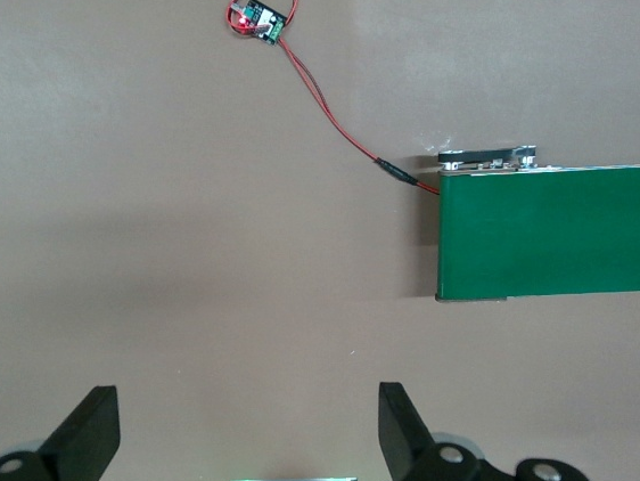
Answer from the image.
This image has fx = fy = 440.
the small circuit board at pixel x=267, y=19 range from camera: 515 mm.
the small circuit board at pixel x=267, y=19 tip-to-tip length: 50 mm.
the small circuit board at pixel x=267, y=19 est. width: 35 mm.
